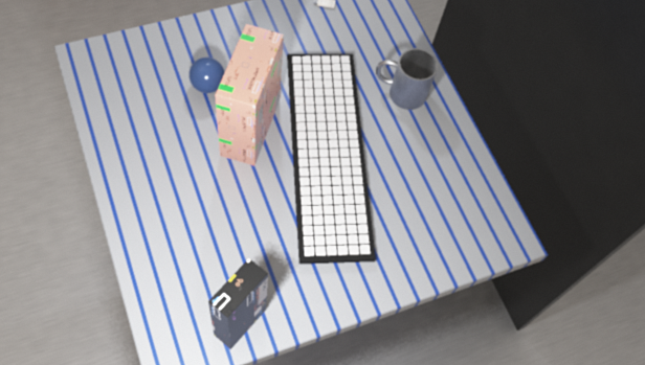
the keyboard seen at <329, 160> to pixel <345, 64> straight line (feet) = 0.7
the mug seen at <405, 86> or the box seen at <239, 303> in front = box
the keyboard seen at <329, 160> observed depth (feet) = 4.2
